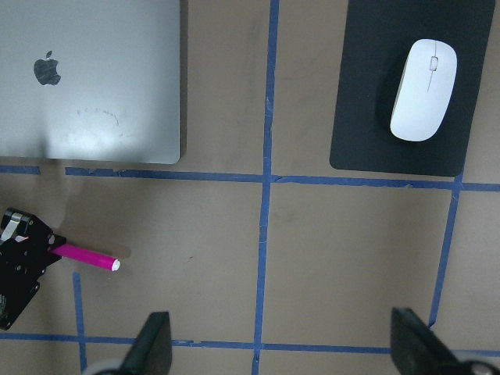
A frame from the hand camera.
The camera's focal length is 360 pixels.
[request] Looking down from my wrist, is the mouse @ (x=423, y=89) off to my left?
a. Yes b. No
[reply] b
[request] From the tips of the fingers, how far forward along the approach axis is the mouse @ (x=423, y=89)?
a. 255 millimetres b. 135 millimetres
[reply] a
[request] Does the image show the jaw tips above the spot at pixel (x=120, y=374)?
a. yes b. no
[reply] a
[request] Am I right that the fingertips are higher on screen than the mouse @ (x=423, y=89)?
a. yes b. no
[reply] b
